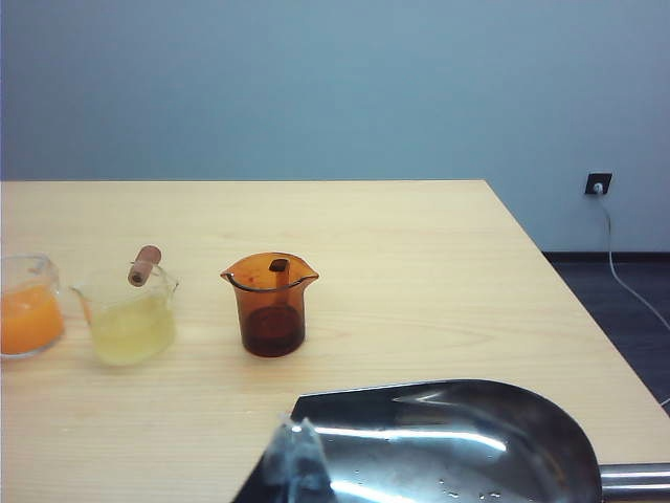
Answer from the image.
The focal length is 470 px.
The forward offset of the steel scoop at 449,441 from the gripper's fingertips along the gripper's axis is 0.100 meters.
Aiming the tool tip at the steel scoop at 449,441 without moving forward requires 0.064 meters to the right and 0.135 meters down.
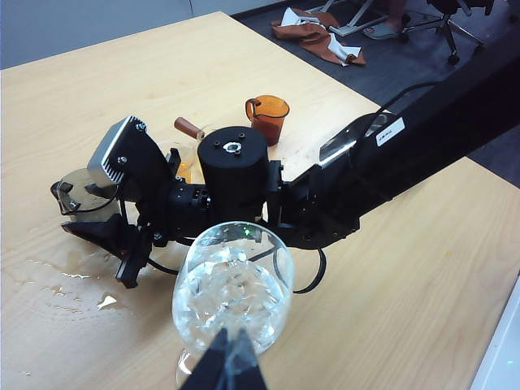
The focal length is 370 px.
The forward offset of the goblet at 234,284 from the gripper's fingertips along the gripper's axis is 0.113 meters.
